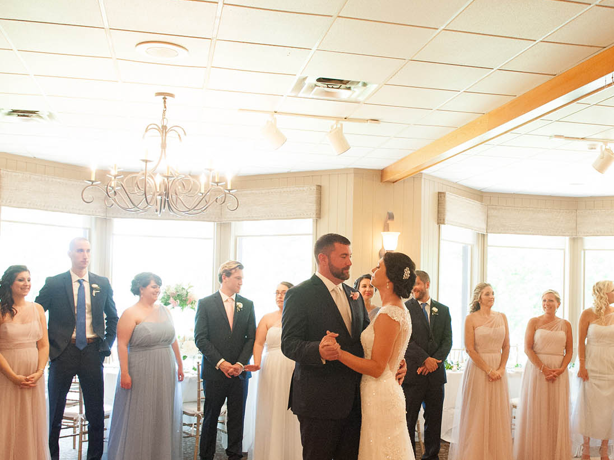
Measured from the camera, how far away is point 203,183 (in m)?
6.06

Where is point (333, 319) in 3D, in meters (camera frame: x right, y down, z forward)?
(0.13, 0.45, 3.67)

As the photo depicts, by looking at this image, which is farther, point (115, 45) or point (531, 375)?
point (531, 375)

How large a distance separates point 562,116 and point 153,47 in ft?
10.9

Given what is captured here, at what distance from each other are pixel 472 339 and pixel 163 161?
15.4 ft

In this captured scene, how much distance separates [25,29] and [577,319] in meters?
9.19

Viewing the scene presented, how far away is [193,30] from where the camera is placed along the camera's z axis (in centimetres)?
452

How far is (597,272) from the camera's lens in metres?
11.0

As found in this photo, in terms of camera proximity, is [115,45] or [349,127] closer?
[115,45]

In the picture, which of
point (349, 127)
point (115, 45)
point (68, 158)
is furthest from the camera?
point (68, 158)

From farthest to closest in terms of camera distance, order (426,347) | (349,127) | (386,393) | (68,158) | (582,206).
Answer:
1. (582,206)
2. (68,158)
3. (349,127)
4. (426,347)
5. (386,393)

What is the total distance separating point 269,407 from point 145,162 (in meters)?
2.06

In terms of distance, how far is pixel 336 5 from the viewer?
13.3ft

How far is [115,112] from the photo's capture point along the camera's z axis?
664 centimetres

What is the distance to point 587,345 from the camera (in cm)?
608

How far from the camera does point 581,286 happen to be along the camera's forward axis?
1097 centimetres

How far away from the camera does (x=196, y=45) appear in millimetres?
4768

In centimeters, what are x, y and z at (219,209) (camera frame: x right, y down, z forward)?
(-116, -27, 1002)

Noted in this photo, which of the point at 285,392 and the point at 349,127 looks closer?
the point at 285,392

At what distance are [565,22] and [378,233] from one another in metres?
5.17

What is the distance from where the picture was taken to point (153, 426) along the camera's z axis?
5.35 metres

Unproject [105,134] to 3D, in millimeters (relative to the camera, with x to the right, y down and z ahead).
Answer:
(-1994, -942, 7603)

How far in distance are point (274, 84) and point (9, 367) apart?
2.67 metres
